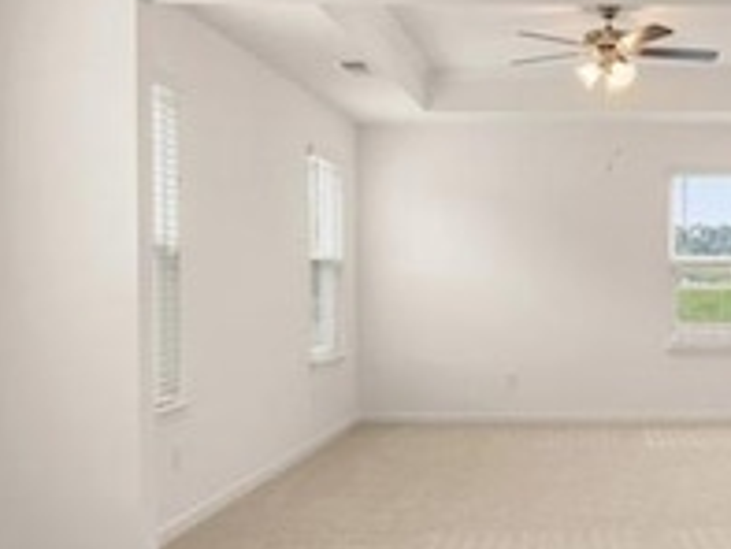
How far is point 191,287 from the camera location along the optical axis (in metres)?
5.59

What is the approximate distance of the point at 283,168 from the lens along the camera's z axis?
6.98 metres

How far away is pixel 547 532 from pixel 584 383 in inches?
147

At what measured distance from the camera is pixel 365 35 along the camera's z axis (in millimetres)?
5813

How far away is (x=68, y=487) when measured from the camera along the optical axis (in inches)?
150

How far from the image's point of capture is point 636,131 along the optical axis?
845 cm

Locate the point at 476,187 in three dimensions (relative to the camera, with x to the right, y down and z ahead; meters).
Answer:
(0.91, -0.69, 8.76)

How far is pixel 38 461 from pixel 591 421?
543 centimetres

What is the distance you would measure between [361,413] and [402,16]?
12.2ft

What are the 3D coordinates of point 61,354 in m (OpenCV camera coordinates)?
(-0.92, 0.25, 3.80)

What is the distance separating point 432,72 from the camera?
7794mm

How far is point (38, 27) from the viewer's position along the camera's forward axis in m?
3.83

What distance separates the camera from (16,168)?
3.82 metres

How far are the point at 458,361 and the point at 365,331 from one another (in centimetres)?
77

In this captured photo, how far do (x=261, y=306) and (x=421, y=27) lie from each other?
1836 mm

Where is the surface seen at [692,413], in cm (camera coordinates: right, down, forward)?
(258, 110, 843)

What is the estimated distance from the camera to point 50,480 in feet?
12.5

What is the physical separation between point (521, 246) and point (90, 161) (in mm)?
5328
